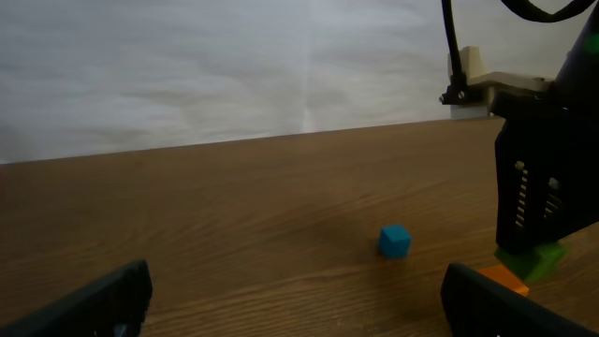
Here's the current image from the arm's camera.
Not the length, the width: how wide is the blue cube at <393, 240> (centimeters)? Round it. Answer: 4 cm
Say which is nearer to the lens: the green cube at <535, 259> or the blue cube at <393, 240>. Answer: the green cube
